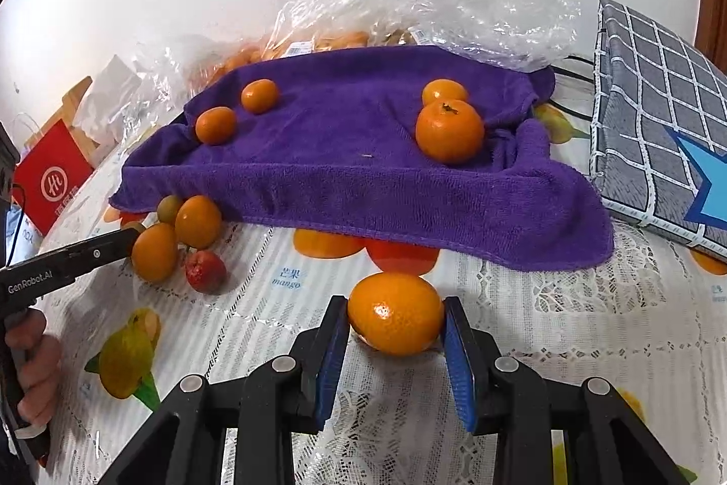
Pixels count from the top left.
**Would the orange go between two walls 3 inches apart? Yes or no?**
Yes.

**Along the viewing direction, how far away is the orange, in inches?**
That's 4.0 inches.

